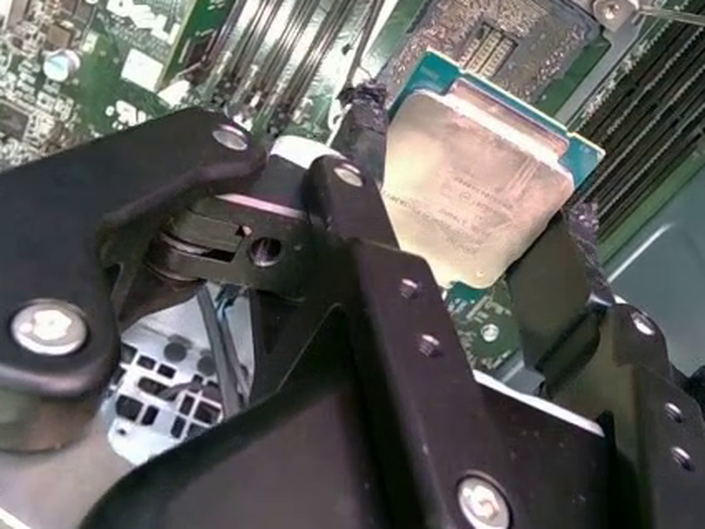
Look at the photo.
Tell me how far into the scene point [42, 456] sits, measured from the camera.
About 6.5 centimetres.
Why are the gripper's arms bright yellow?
They aren't yellow; they're black.
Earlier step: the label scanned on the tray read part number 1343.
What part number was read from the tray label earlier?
1343
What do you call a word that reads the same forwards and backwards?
It is called a palindrome.
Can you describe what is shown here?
A black robotic gripper holds a square metal-topped processor chip above a green circuit board with a socket and rows of slots.
